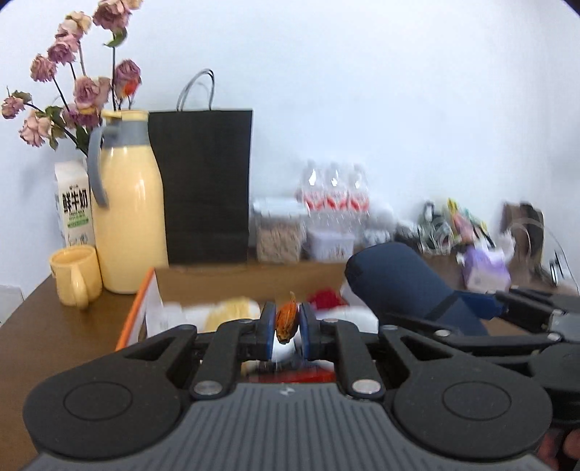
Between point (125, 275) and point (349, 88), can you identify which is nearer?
point (125, 275)

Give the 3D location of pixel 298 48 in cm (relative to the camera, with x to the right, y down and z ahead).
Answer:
(2.5, -50.0, 56.7)

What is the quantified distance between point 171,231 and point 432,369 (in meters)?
0.569

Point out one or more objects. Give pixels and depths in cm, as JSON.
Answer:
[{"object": "open cardboard box", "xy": [145, 301], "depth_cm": 30.5}]

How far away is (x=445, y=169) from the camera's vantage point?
0.771 metres

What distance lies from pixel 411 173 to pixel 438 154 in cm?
13.2

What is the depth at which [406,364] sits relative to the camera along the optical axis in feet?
0.220

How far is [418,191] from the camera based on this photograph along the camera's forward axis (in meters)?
0.775

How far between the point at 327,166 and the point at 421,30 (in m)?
0.598

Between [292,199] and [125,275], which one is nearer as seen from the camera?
[125,275]

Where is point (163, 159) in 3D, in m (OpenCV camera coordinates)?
(-0.259, -0.173, 0.503)

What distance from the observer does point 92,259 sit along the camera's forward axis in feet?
1.228

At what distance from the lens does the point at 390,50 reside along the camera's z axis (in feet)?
1.992

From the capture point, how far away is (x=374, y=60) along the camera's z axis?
612 mm

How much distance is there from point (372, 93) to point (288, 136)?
0.278 metres

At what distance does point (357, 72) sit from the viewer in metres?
0.618

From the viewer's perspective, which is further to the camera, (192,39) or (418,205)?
(418,205)

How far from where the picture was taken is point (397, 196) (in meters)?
0.764
